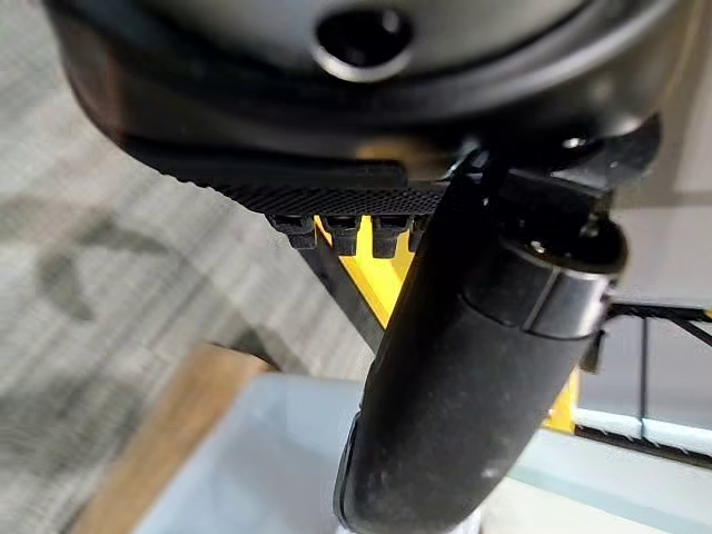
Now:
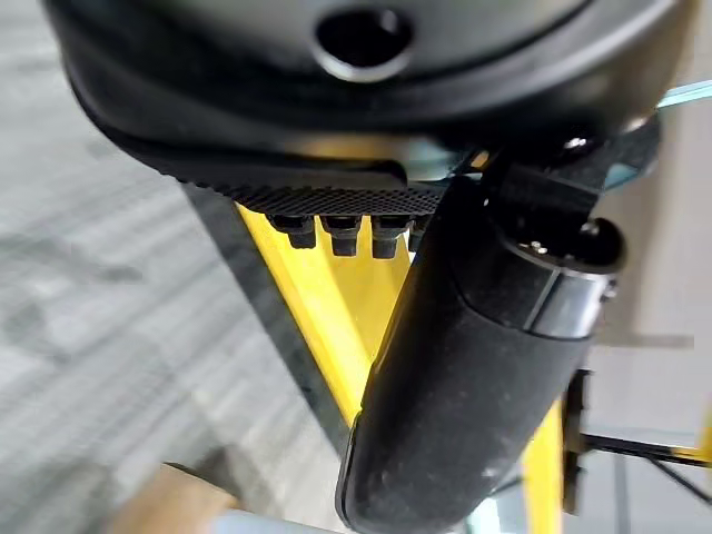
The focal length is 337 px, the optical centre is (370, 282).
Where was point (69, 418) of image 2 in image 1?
[97, 303]
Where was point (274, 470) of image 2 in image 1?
[304, 348]
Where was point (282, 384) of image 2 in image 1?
[299, 271]
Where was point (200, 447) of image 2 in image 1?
[231, 328]
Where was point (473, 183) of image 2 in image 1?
on the gripper
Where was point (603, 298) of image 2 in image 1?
on the gripper
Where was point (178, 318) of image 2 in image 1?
[180, 205]
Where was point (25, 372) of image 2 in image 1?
[39, 261]
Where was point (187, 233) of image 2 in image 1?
hidden
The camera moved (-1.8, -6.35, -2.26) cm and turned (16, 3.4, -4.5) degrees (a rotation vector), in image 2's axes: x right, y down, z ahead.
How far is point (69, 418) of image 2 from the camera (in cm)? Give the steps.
In image 1: (97, 303)
Lens distortion: small
Corrected for the turn = (97, 303) rotated by (-16, -3.4, 4.5) degrees = (42, 380)
Disparity in y = 380 - 418 = -38 px
Pixels from centre = 380 - 282 = 98 px
Depth = (focal length * move down - pixels from centre * move ahead) / disparity = (337 * (-6.35) - 98 * (-2.26)) / (-38) = (-2139.95 - (-221.48)) / (-38) = -1918.47 / (-38) = 50.5 cm
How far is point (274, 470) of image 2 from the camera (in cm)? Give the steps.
In image 1: (304, 348)
Lens distortion: small
Corrected for the turn = (304, 348) rotated by (-16, -3.4, 4.5) degrees = (265, 449)
Disparity in y = 449 - 470 = -21 px
Pixels from centre = 449 - 282 = 167 px
Depth = (focal length * move down - pixels from centre * move ahead) / disparity = (337 * (-6.35) - 167 * (-2.26)) / (-21) = (-2139.95 - (-377.42)) / (-21) = -1762.53 / (-21) = 83.9 cm
